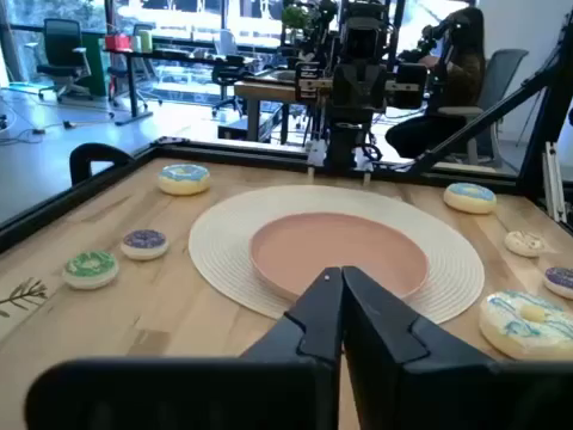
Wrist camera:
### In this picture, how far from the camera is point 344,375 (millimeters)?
296 millimeters.

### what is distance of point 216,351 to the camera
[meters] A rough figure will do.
0.32 meters.

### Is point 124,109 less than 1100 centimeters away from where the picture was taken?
Yes.

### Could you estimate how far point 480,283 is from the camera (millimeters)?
425 millimeters.

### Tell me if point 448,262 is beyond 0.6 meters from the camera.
No.

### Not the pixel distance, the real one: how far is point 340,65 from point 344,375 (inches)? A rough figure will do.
16 inches.

